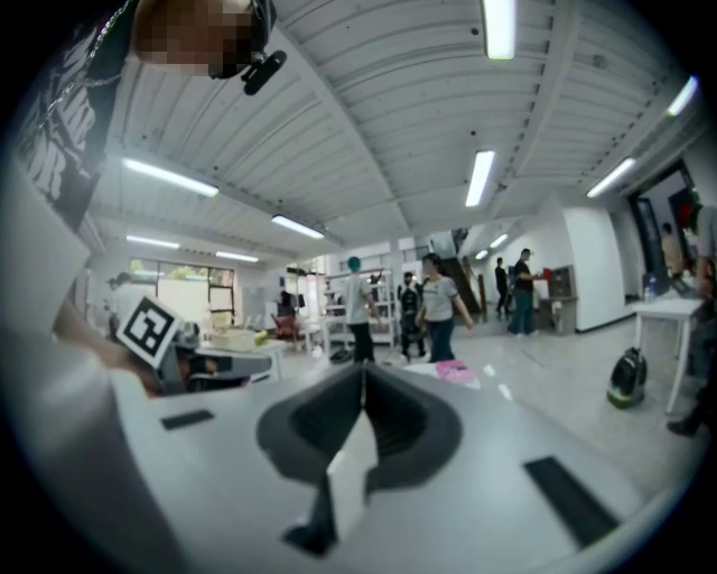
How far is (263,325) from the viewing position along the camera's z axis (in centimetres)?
547.4

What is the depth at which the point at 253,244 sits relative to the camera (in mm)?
4086

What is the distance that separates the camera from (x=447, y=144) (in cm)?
159.8

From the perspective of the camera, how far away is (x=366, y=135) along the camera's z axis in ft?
4.963

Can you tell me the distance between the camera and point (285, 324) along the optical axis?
3.680m

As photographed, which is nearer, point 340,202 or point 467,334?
point 340,202

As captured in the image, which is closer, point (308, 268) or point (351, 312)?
point (351, 312)

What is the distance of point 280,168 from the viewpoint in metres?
1.839

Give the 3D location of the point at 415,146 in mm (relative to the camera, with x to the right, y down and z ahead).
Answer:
(618, -1648, 1676)

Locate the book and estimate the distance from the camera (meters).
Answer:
(455, 371), 0.772 meters

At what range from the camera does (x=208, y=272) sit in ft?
14.440

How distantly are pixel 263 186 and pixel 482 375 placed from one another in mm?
3987

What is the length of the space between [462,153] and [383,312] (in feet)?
11.872

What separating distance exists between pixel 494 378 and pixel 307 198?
12.354ft

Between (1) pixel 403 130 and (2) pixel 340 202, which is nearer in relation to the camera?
(1) pixel 403 130

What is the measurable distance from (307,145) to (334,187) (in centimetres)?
88.8

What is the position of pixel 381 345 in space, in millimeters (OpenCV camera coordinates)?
(394, 1476, 3693)

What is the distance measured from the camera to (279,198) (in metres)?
2.482
